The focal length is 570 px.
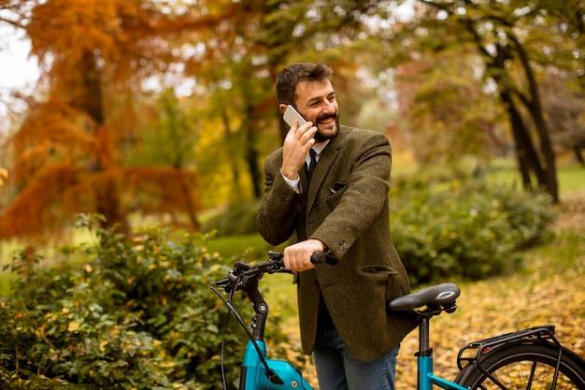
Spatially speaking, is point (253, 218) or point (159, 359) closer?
point (159, 359)

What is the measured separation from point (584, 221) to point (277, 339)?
1124cm

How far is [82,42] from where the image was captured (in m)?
7.96

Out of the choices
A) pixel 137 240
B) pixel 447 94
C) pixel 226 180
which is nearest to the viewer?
pixel 137 240

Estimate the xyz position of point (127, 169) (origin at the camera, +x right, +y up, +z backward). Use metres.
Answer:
(-3.00, 0.46, -10.35)

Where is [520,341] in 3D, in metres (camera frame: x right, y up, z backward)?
(0.91, -0.58, -2.26)

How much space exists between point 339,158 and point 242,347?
6.34 feet

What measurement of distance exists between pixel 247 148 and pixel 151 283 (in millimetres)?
14561

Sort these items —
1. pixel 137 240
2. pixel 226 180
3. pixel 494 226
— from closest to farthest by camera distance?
pixel 137 240 < pixel 494 226 < pixel 226 180

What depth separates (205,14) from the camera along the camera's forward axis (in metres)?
12.0

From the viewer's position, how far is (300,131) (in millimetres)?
2033

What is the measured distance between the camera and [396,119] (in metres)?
35.4

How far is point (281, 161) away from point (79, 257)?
3.96 metres

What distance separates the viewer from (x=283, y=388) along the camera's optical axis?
7.02ft

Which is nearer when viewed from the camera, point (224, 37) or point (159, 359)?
point (159, 359)

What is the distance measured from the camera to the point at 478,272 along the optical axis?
826cm

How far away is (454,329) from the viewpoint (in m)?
5.68

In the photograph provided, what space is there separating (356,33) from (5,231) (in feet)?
23.4

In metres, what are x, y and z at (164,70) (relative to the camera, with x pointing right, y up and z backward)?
(-2.52, 2.46, -11.26)

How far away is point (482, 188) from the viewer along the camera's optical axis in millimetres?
11539

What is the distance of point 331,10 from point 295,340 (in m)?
6.47

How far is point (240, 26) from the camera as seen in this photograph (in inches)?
465

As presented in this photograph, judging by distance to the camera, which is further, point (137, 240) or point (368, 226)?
point (137, 240)
